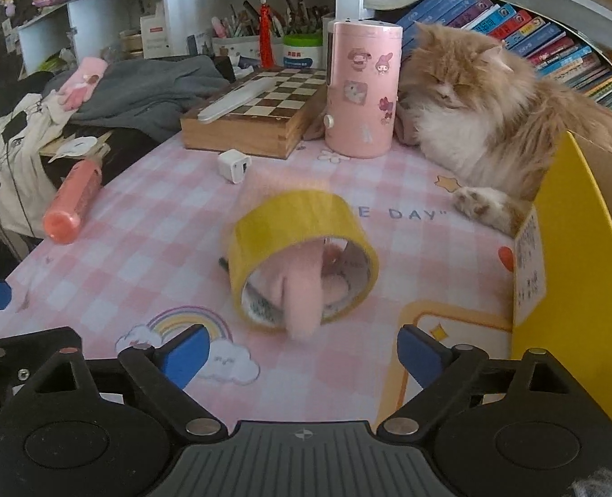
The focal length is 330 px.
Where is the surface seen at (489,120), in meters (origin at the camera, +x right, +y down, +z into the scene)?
(0.212, -0.147, 0.327)

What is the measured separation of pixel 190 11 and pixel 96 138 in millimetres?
422

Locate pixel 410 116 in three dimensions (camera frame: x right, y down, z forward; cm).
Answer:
(13.2, -16.7, 39.0)

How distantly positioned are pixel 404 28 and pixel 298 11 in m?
0.27

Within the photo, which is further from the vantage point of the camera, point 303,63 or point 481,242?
point 303,63

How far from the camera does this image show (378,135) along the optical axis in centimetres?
36.7

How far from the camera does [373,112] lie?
34.6 centimetres

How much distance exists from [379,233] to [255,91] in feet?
0.89

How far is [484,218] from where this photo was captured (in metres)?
0.29

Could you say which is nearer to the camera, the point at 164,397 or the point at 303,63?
the point at 164,397

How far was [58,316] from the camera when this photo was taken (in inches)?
8.40

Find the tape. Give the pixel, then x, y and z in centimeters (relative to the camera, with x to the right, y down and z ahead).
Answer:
(294, 221), at (-0.6, -1.4, 17.6)

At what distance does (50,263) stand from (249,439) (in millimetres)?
310

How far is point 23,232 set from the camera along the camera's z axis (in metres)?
0.53

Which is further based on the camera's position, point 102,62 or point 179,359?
point 102,62

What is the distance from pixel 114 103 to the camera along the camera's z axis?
0.43 m

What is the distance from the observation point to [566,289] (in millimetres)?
140

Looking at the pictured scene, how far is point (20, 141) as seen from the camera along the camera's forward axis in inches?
17.09
